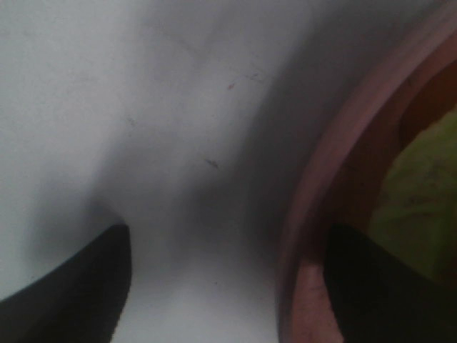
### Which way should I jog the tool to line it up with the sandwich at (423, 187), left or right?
Pretty sure it's right.

